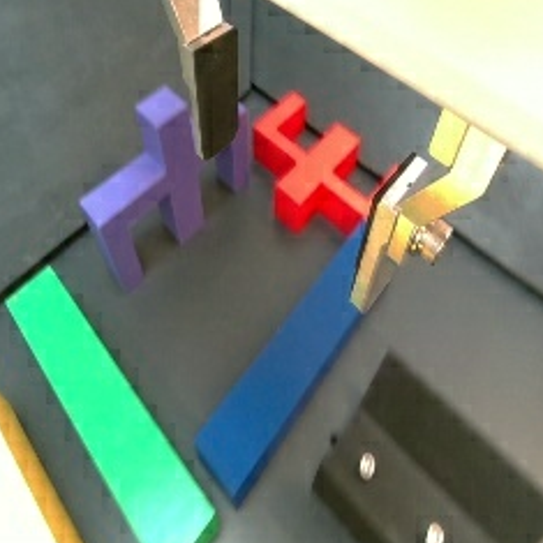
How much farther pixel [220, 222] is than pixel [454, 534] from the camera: 0.126 m.
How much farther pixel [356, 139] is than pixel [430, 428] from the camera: 0.131 m.
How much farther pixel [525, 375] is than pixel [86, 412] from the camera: 0.060 m.
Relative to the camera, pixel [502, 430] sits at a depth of 0.272 m.
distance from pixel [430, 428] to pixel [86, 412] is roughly 0.230 m
